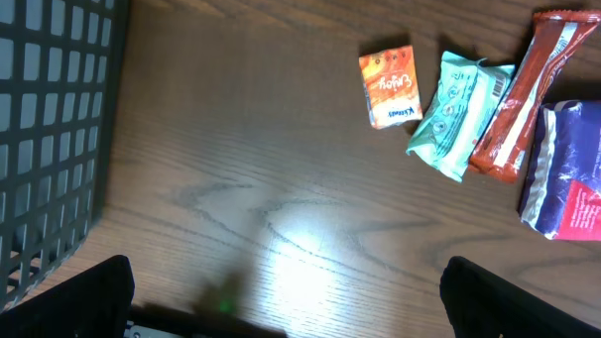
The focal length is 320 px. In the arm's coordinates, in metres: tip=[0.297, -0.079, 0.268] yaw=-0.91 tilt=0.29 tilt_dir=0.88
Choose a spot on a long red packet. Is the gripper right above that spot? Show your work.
Long red packet: pixel (564, 27)
Where the gripper would land: (301, 147)
Offset right in the picture ≈ 0.245 m
Offset up in the picture ≈ 0.125 m
Picture right, in the arm's axes = (cos(yaw), sin(yaw)) = (cos(-0.91), sin(-0.91)) = (0.614, -0.790)
Picture up, in the arm's axes = (-sin(yaw), cos(yaw)) = (0.790, 0.614)
Move = offset right * picture right + offset up * picture up = 0.245 * (0.614, -0.790) + 0.125 * (0.790, 0.614) = (0.249, -0.117) m
Goal = tip + move = (0.297, -0.079) + (0.249, -0.117) = (0.546, -0.196) m
Length of the move = sqrt(0.249^2 + (-0.117)^2) = 0.275 m
Lined up (within 0.02 m)? 0.275 >= 0.02, so no
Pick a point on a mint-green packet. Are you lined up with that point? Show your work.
Mint-green packet: pixel (472, 84)
Where the gripper would land: (301, 147)
Offset right in the picture ≈ 0.162 m
Offset up in the picture ≈ 0.070 m
Picture right, in the arm's axes = (cos(yaw), sin(yaw)) = (cos(-0.91), sin(-0.91)) = (0.614, -0.790)
Picture up, in the arm's axes = (-sin(yaw), cos(yaw)) = (0.790, 0.614)
Move = offset right * picture right + offset up * picture up = 0.162 * (0.614, -0.790) + 0.070 * (0.790, 0.614) = (0.155, -0.085) m
Goal = tip + move = (0.297, -0.079) + (0.155, -0.085) = (0.452, -0.164) m
Length of the move = sqrt(0.155^2 + (-0.085)^2) = 0.177 m
Lined up (within 0.02 m)? 0.177 >= 0.02, so no
